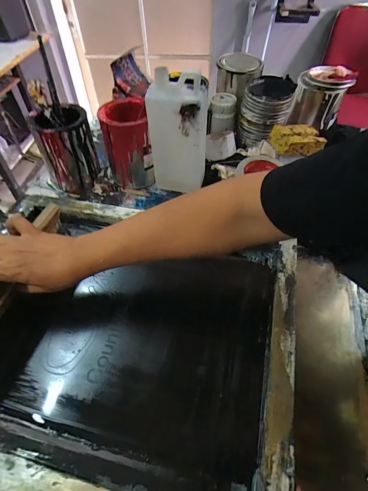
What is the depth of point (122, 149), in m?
0.544
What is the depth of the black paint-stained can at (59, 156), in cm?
60.3
